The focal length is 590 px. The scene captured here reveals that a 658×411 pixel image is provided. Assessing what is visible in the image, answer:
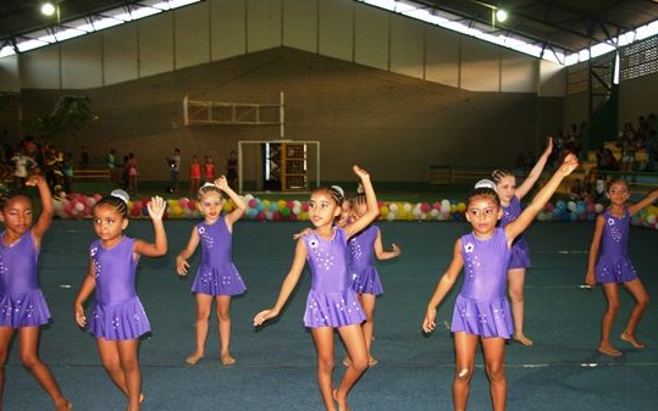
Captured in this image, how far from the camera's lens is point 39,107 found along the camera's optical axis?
2642cm

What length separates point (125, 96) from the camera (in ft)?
86.4

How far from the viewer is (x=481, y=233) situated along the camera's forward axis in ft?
12.0

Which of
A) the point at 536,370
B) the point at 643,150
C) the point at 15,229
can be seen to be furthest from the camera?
the point at 643,150

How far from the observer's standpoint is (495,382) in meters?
3.59

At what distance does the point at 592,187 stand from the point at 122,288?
1756 cm

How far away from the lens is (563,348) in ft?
18.1

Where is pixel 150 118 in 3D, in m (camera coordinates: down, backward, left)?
(-3.87, -26.48, 7.96)

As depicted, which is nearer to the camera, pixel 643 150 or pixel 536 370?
pixel 536 370

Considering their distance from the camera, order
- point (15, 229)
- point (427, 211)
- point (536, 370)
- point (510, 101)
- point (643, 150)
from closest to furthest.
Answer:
point (15, 229) < point (536, 370) < point (427, 211) < point (643, 150) < point (510, 101)

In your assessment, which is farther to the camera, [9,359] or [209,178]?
[209,178]

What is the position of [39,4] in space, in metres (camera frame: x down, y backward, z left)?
(-7.37, -21.69, 10.58)

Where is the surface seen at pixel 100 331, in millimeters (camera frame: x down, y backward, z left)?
(785, -3702, 1425)

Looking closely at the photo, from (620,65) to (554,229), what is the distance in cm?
1254

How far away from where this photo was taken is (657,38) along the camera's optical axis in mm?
20807

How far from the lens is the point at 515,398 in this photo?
437 cm

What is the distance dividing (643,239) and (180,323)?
10402 millimetres

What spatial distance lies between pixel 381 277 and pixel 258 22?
19.9 m

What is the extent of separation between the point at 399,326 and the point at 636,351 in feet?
7.29

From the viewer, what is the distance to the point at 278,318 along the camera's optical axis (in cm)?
652

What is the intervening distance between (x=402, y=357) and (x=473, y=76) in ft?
78.0

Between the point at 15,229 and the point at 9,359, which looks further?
the point at 9,359

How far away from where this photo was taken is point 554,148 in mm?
24281
